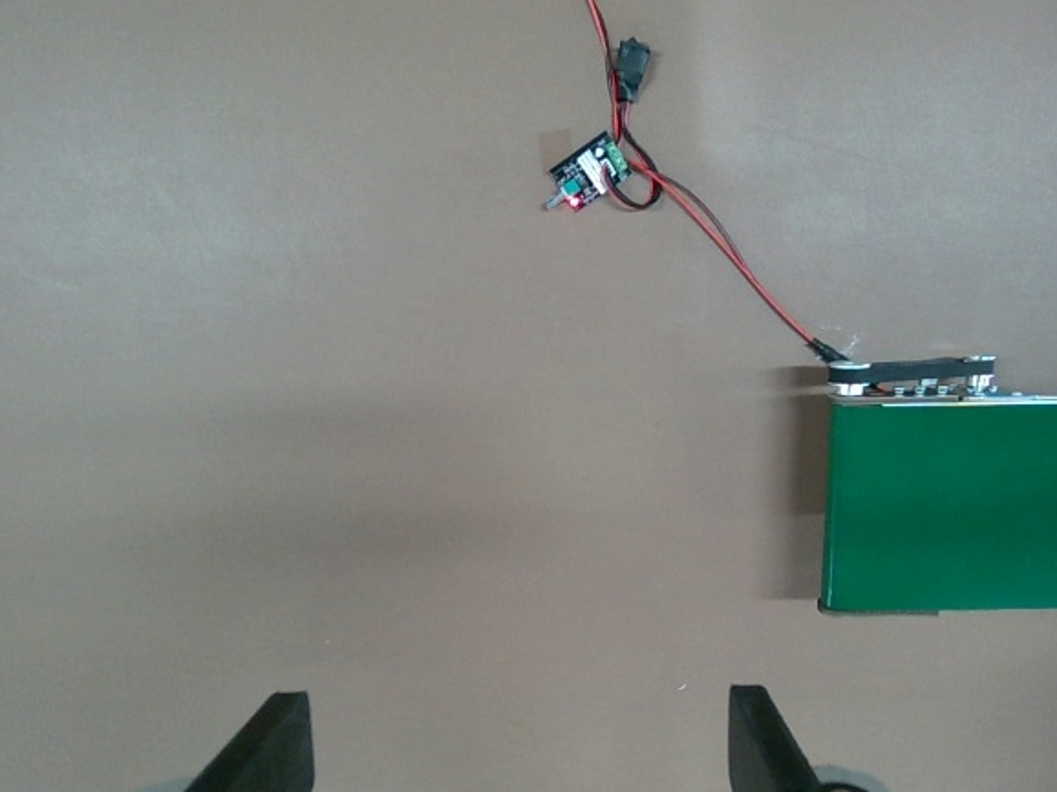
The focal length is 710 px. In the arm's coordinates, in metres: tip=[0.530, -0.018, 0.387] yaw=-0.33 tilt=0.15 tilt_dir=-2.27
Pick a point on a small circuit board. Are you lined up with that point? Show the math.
Small circuit board: pixel (597, 165)
Going straight down, the gripper lands at: (583, 403)
Gap right in the image ≈ 0.013 m
Gap up in the image ≈ 0.172 m
Image right, in the arm's axes = (cos(yaw), sin(yaw)) = (cos(-0.33), sin(-0.33)) = (0.946, -0.324)
Image up, in the arm's axes = (-sin(yaw), cos(yaw)) = (0.324, 0.946)
Move = gap right × image right + gap up × image up = 0.013 × (0.946, -0.324) + 0.172 × (0.324, 0.946) = (0.068, 0.158) m
Target = tip + move = (0.530, -0.018) + (0.068, 0.158) = (0.598, 0.140) m
Distance to move = √(0.068² + 0.158²) = 0.172 m
Lined up (within 0.02 m)? 0.172 ≥ 0.02, so no
